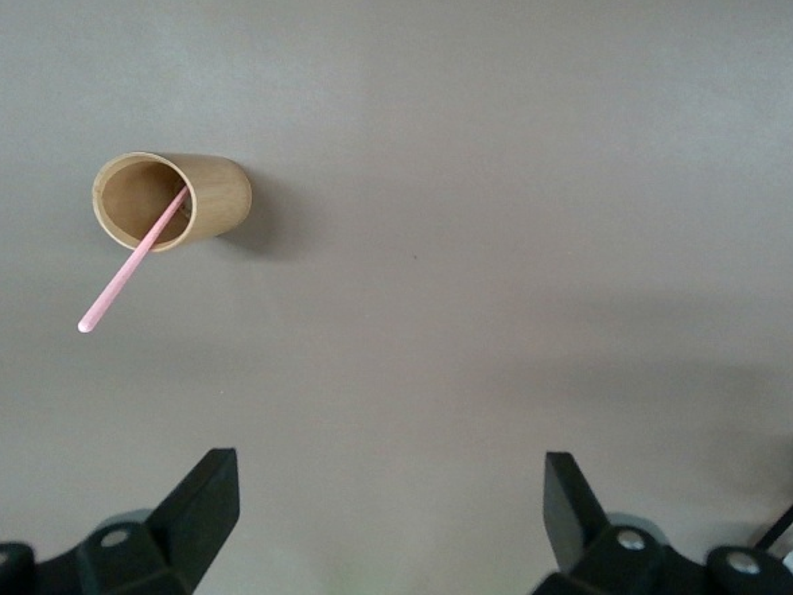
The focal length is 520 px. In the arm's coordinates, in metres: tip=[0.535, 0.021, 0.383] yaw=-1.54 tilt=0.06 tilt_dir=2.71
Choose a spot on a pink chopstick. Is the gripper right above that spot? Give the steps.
Pink chopstick: at (88, 322)
Spot straight below the gripper: (427, 268)
Gap right in the image ≈ -0.227 m
Gap up in the image ≈ -0.003 m
Image right, in the arm's axes = (cos(yaw), sin(yaw)) = (cos(-1.54), sin(-1.54)) = (0.031, -1.000)
Image up, in the arm's axes = (-sin(yaw), cos(yaw)) = (1.000, 0.031)
Move = gap right * image right + gap up * image up = -0.227 * (0.031, -1.000) + (-0.003) * (1.000, 0.031) = (-0.010, 0.227) m
New position = tip + move = (0.535, 0.021) + (-0.010, 0.227) = (0.525, 0.248) m
Distance to move = sqrt((-0.010)^2 + 0.227^2) = 0.227 m
Lined up (within 0.02 m)? 0.227 >= 0.02, so no
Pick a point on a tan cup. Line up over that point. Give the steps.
Tan cup: at (136, 185)
Spot straight below the gripper: (427, 268)
Gap right in the image ≈ -0.252 m
Gap up in the image ≈ 0.089 m
Image right, in the arm's axes = (cos(yaw), sin(yaw)) = (cos(-1.54), sin(-1.54)) = (0.031, -1.000)
Image up, in the arm's axes = (-sin(yaw), cos(yaw)) = (1.000, 0.031)
Move = gap right * image right + gap up * image up = -0.252 * (0.031, -1.000) + 0.089 * (1.000, 0.031) = (0.081, 0.255) m
New position = tip + move = (0.535, 0.021) + (0.081, 0.255) = (0.616, 0.276) m
Distance to move = sqrt(0.081^2 + 0.255^2) = 0.268 m
Already lined up (within 0.02 m)? 0.268 >= 0.02, so no
